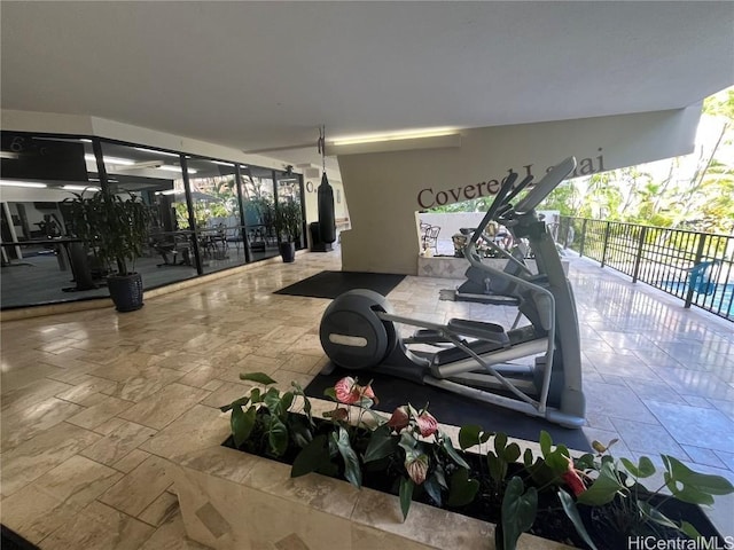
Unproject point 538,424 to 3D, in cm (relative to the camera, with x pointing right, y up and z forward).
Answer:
(110, -96, 195)

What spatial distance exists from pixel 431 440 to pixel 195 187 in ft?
21.8

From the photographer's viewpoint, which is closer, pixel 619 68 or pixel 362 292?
pixel 362 292

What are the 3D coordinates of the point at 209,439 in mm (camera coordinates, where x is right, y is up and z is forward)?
(-689, -719, 1326)

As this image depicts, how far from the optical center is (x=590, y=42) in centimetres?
241

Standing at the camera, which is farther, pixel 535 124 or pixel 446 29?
pixel 535 124

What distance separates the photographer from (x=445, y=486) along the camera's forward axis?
1035 millimetres

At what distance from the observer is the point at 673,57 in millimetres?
2695

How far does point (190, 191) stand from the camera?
230 inches

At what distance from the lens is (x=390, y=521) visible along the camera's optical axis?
94 cm

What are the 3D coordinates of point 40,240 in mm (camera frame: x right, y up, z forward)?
(-4781, 513, 4449)

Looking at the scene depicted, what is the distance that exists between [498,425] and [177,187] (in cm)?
651

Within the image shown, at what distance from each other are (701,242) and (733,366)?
2.09 m

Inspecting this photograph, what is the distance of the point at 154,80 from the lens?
9.75ft

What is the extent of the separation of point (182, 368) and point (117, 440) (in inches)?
33.9

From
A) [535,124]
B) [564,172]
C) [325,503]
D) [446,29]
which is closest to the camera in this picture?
[325,503]

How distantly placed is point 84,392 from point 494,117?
564cm

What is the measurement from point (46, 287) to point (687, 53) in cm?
877

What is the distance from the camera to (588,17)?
2.09 m

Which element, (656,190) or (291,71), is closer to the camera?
(291,71)

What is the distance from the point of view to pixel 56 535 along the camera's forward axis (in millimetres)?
1371

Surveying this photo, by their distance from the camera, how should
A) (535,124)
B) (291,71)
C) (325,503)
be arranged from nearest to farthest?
1. (325,503)
2. (291,71)
3. (535,124)

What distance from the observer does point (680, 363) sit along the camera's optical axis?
103 inches
